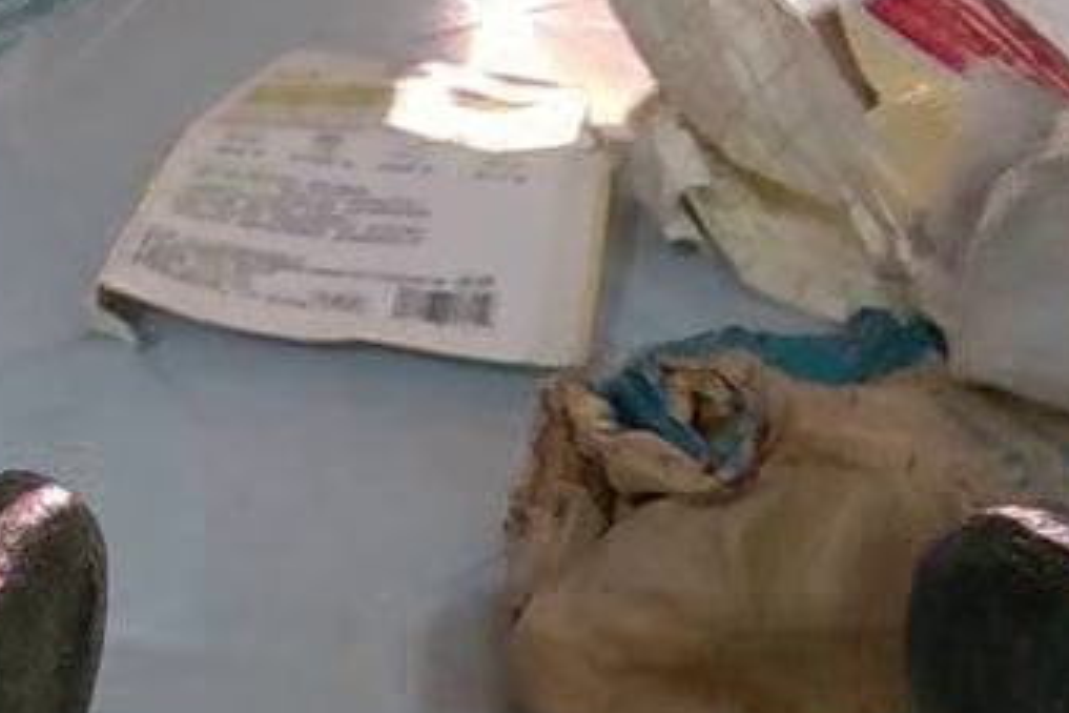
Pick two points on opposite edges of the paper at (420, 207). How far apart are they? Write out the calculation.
True size ~ 10.5 cm
Edges: (155, 178), (603, 227)
Size in pixels = sqrt((603 - 155)**2 + (227 - 178)**2) = 451 px
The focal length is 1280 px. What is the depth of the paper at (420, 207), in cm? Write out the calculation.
Depth = focal length * true size / size in pixels = 1280 * 10.5 / 451 = 29.8 cm
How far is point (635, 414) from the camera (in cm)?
20.4
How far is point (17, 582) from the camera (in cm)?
8.5
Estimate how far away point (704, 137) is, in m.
0.33
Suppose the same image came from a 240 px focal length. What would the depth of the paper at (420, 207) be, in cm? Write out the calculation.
Depth = focal length * true size / size in pixels = 240 * 10.5 / 451 = 5.6 cm
